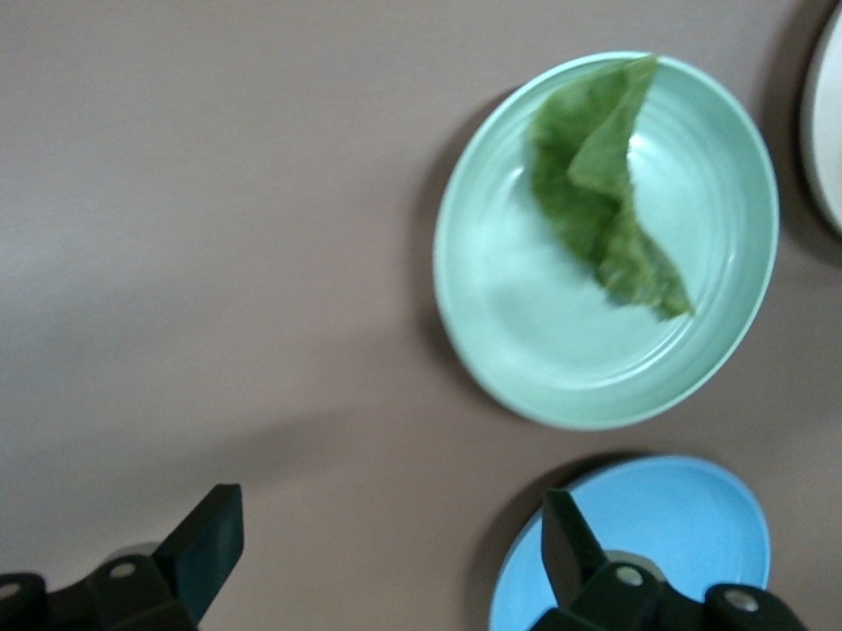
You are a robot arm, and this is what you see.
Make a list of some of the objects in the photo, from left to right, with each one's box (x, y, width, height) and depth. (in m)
1. mint green plate: [434, 53, 345, 377], 0.289 m
2. blue plate: [489, 456, 282, 175], 0.339 m
3. green lettuce leaf: [529, 55, 164, 264], 0.232 m

